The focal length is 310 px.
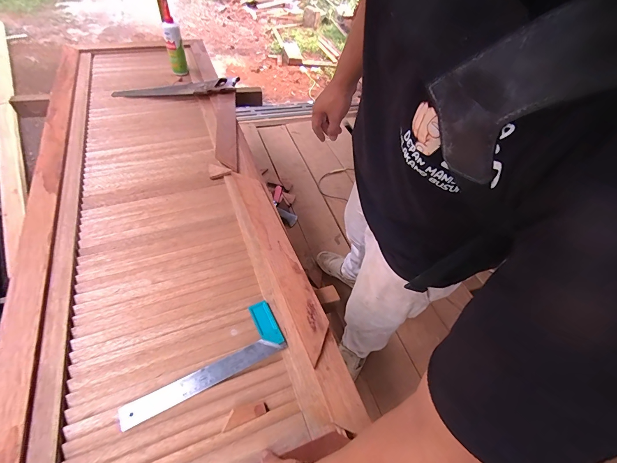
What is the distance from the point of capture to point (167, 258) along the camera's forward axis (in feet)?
2.378

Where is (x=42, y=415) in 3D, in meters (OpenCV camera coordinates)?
(-0.426, 0.295, 0.491)

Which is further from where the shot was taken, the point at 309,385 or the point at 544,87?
the point at 309,385

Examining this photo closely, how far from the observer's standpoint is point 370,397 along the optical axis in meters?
1.020

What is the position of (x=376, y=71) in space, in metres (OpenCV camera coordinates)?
(0.064, -0.151, 0.289)

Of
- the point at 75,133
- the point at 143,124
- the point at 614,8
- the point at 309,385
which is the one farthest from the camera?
the point at 143,124

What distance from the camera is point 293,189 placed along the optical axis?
162.8 cm

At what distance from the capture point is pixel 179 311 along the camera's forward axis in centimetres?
64.7

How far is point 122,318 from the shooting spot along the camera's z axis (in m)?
0.624

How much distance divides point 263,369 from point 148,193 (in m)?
0.580

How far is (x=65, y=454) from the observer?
0.477 metres

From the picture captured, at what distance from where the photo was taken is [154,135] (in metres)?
1.030

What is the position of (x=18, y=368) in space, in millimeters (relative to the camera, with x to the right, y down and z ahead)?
(-489, 232, 516)

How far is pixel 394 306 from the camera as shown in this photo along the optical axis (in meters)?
0.576

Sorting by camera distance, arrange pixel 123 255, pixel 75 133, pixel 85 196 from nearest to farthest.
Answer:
pixel 123 255 → pixel 85 196 → pixel 75 133

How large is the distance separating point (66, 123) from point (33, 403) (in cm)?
84.4

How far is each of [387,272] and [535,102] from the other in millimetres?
429

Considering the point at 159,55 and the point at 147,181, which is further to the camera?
the point at 159,55

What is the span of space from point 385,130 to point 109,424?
0.620 m

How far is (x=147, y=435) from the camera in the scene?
0.505 m

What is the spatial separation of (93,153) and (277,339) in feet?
2.628

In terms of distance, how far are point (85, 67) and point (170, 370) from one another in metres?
1.279

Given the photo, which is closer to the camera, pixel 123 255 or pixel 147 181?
pixel 123 255
